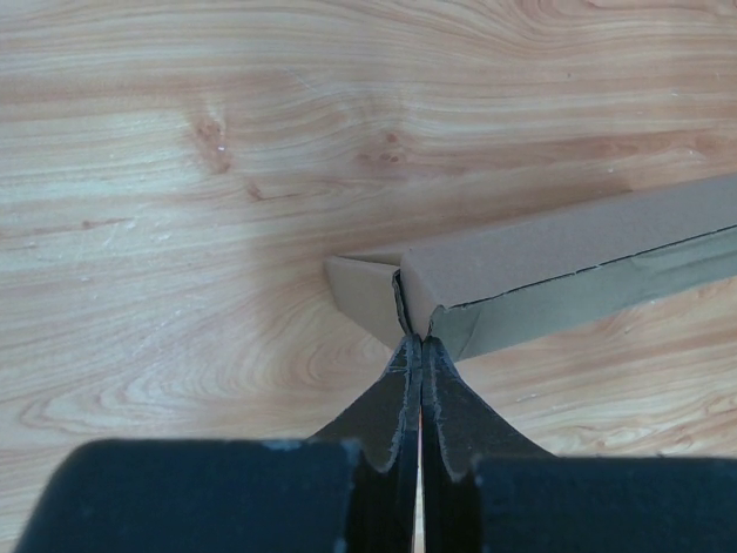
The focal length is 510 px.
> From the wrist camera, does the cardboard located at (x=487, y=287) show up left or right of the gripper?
right
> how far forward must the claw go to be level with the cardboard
6 millimetres
